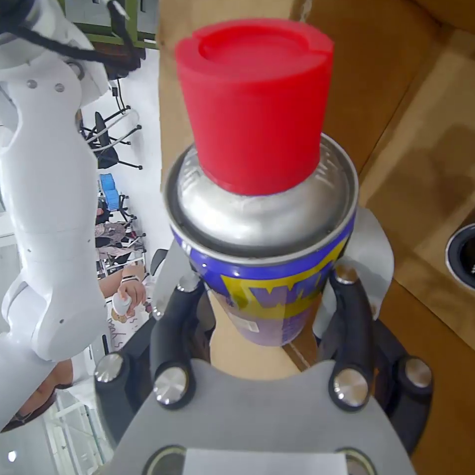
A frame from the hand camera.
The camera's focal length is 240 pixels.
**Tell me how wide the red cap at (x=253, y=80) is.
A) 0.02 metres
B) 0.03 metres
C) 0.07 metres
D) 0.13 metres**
B)

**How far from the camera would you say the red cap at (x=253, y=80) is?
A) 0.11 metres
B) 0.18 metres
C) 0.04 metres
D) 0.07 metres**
C)

